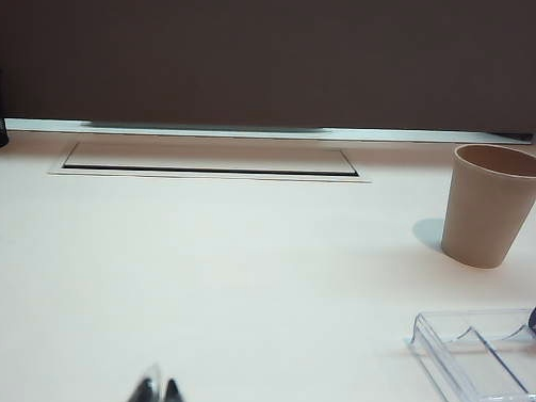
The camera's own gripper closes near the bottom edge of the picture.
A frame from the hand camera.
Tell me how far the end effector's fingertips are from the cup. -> Approximately 15.1 inches.
